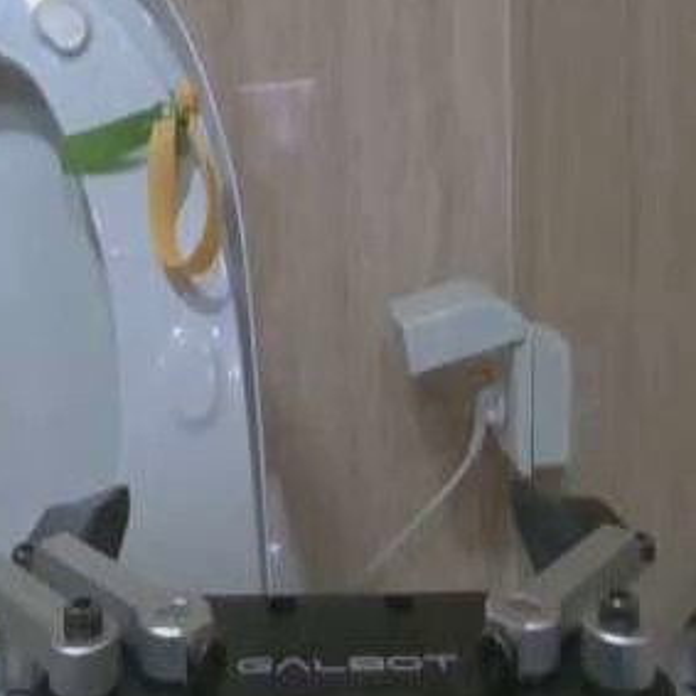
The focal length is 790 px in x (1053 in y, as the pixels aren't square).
[request] What's the grasp width for the yellow strip at x=178, y=119? Roughly is fine.
[reply] approximately 4 cm
[request] What's the depth of the yellow strip at x=178, y=119 in this frame? Roughly is fine.
[reply] approximately 52 cm
